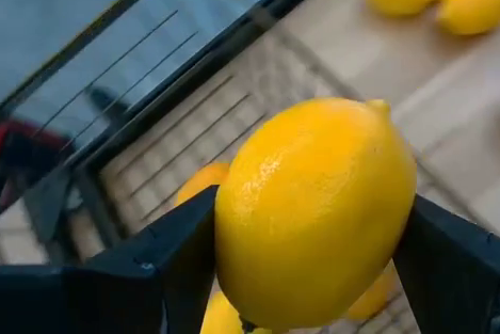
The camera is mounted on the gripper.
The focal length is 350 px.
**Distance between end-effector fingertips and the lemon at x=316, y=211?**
roughly 0.033 meters

